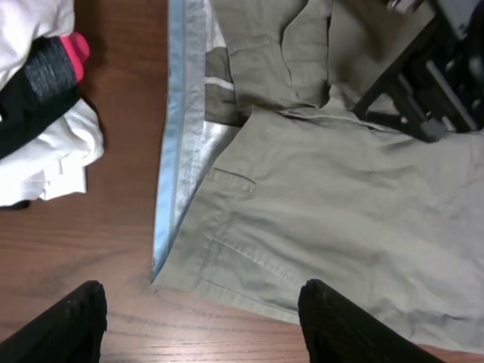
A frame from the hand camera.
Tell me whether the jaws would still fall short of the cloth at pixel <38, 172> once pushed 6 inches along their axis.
Yes
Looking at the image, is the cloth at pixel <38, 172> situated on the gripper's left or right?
Left
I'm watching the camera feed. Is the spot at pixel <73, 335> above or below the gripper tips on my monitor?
Below
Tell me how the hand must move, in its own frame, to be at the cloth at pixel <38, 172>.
5.9 inches left, 2.0 inches down, 7.7 inches forward
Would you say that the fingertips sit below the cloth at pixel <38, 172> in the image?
Yes
